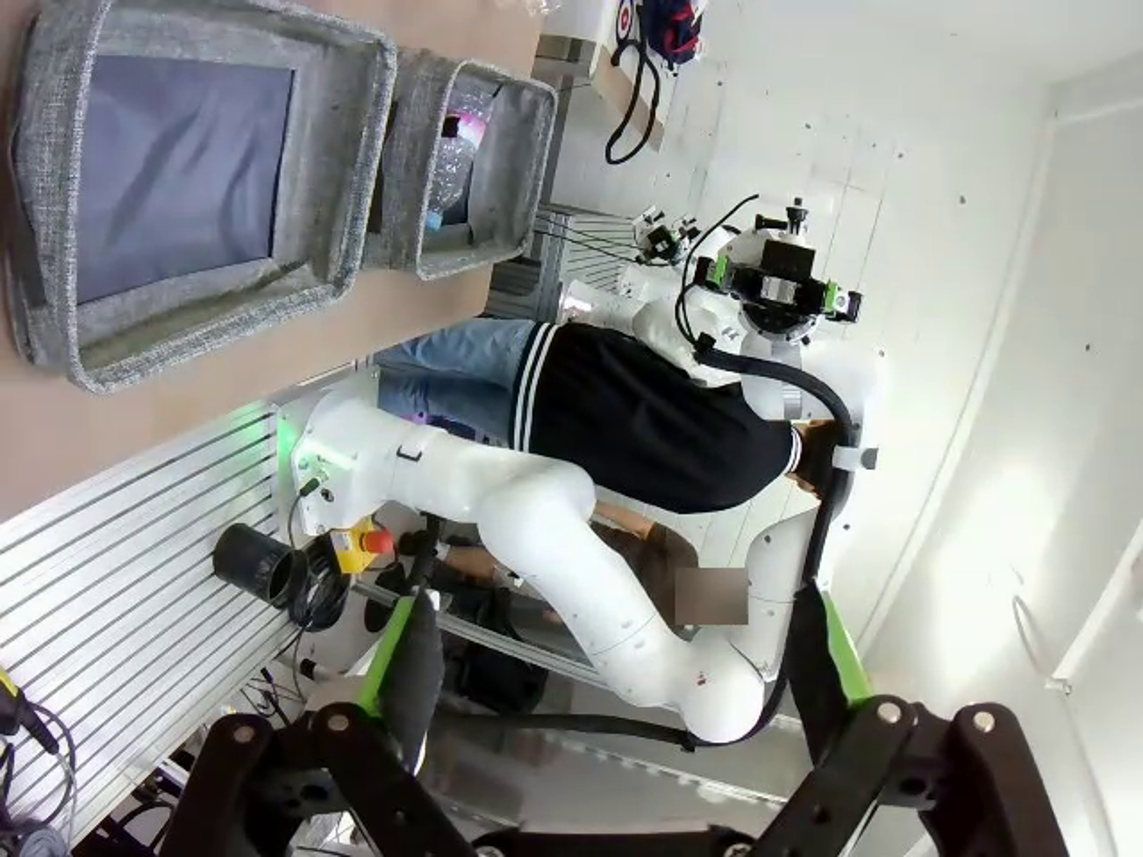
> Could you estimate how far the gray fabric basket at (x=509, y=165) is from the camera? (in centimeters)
79.6
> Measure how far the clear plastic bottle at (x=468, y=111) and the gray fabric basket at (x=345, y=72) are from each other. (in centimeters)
22.2
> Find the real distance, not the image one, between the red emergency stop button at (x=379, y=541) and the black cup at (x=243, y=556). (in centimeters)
26.8
